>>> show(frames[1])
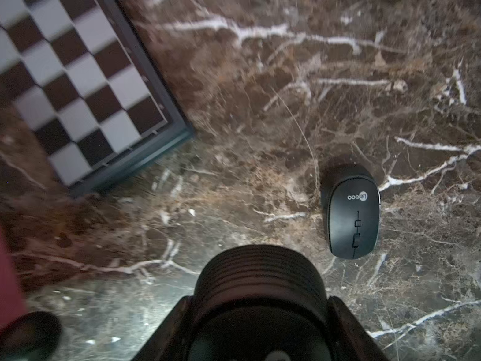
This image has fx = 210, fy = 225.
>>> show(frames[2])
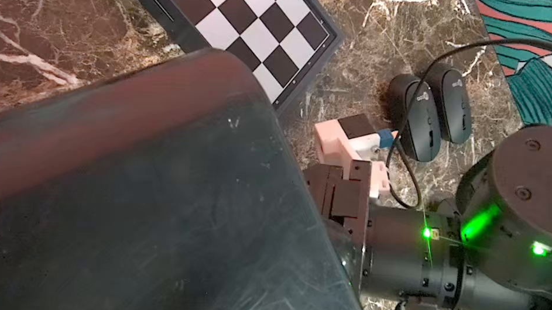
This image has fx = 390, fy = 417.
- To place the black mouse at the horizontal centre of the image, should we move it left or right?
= left
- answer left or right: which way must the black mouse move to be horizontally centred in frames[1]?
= left
